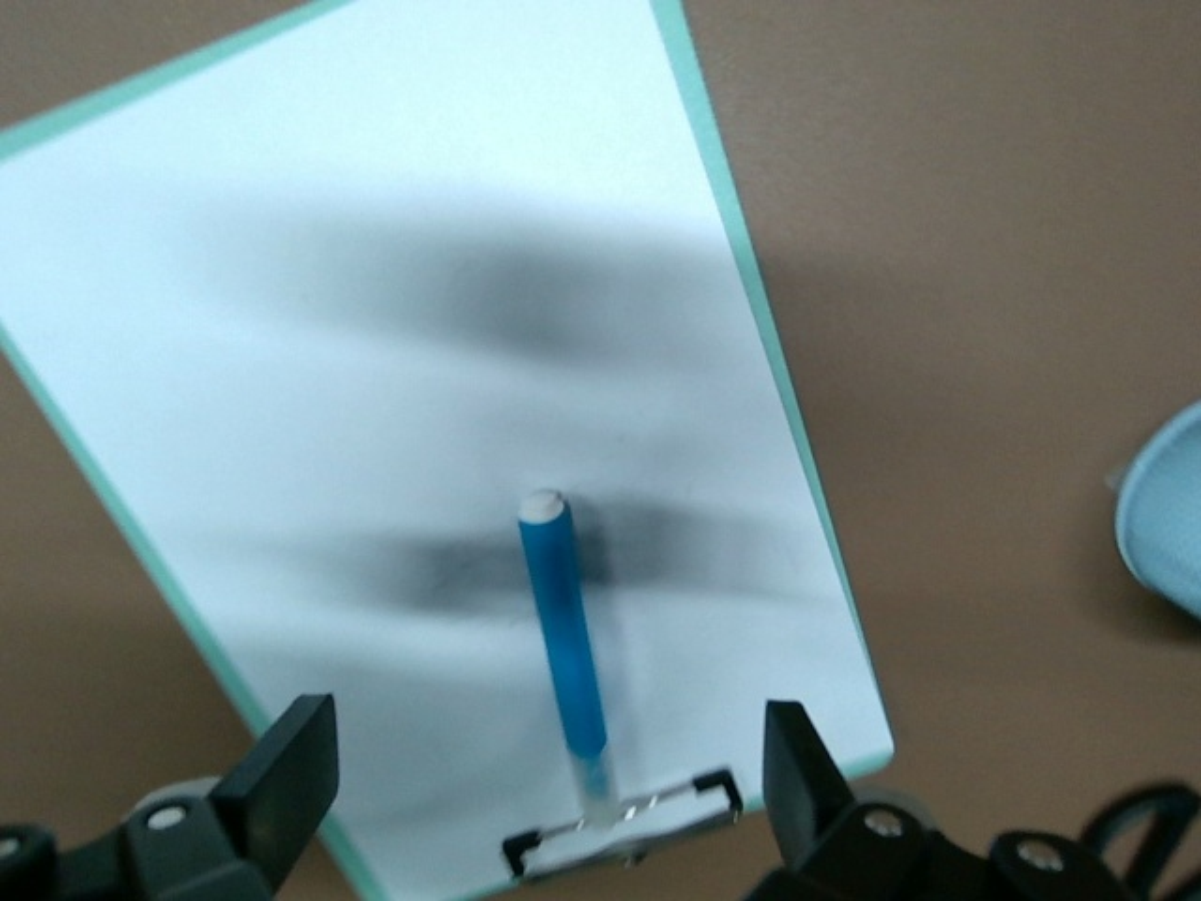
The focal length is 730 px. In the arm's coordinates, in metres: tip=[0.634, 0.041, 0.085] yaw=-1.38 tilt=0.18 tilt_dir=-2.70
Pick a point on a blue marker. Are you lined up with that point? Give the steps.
Blue marker: at (565, 631)
Where the gripper would land: (557, 568)
Error right in the image: about 0.002 m
Error up in the image: about -0.025 m
Image right, in the arm's axes = (cos(yaw), sin(yaw)) = (cos(-1.38), sin(-1.38)) = (0.190, -0.982)
Image up, in the arm's axes = (-sin(yaw), cos(yaw)) = (0.982, 0.190)
Move = error right * image right + error up * image up = 0.002 * (0.190, -0.982) + (-0.025) * (0.982, 0.190) = (-0.024, -0.007) m
Target = tip + move = (0.634, 0.041) + (-0.024, -0.007) = (0.610, 0.034) m
Distance to move = sqrt((-0.024)^2 + (-0.007)^2) = 0.025 m
Lined up (within 0.02 m)? 0.025 >= 0.02, so no
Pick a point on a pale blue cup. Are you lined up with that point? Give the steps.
Pale blue cup: at (1168, 517)
Where the gripper would land: (557, 568)
Error right in the image: about 0.197 m
Error up in the image: about 0.014 m
Image right, in the arm's axes = (cos(yaw), sin(yaw)) = (cos(-1.38), sin(-1.38)) = (0.190, -0.982)
Image up, in the arm's axes = (-sin(yaw), cos(yaw)) = (0.982, 0.190)
Move = error right * image right + error up * image up = 0.197 * (0.190, -0.982) + 0.014 * (0.982, 0.190) = (0.051, -0.191) m
Target = tip + move = (0.634, 0.041) + (0.051, -0.191) = (0.685, -0.150) m
Distance to move = sqrt(0.051^2 + (-0.191)^2) = 0.198 m
Lined up (within 0.02 m)? 0.198 >= 0.02, so no
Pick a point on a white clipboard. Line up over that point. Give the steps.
White clipboard: at (415, 355)
Where the gripper would land: (557, 568)
Error right in the image: about -0.042 m
Error up in the image: about 0.068 m
Image right, in the arm's axes = (cos(yaw), sin(yaw)) = (cos(-1.38), sin(-1.38)) = (0.190, -0.982)
Image up, in the arm's axes = (-sin(yaw), cos(yaw)) = (0.982, 0.190)
Move = error right * image right + error up * image up = -0.042 * (0.190, -0.982) + 0.068 * (0.982, 0.190) = (0.059, 0.054) m
Target = tip + move = (0.634, 0.041) + (0.059, 0.054) = (0.693, 0.095) m
Distance to move = sqrt(0.059^2 + 0.054^2) = 0.080 m
Lined up before the move (within 0.02 m)? 0.080 >= 0.02, so no
